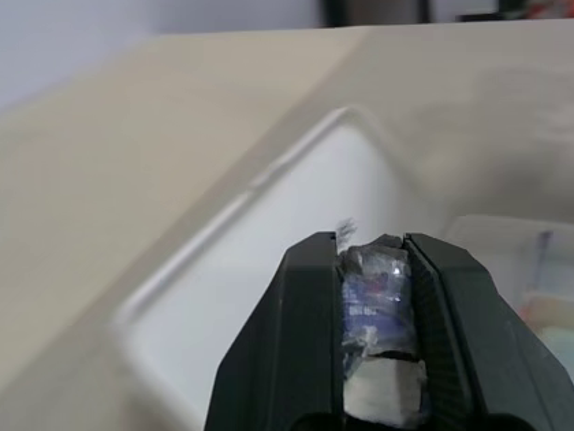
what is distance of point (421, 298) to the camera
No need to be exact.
about 8cm
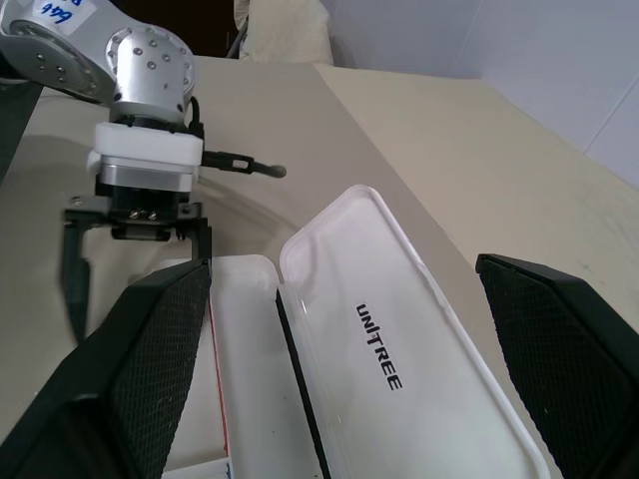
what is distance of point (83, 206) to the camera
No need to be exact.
about 21cm
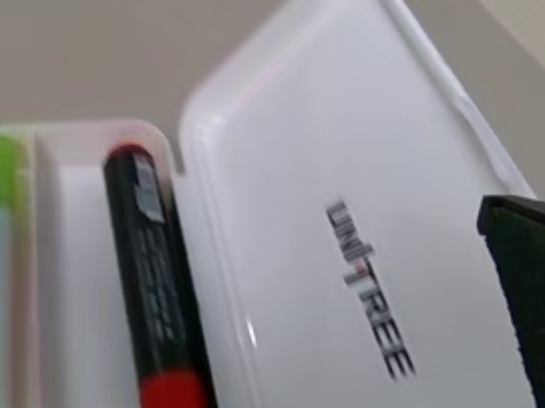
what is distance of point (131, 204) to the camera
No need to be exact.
about 24cm
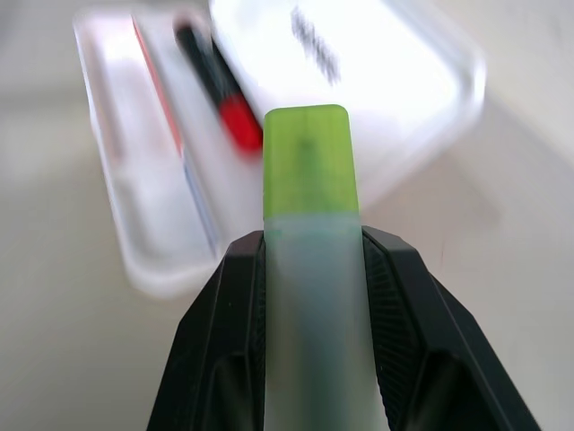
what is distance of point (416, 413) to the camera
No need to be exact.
about 6cm
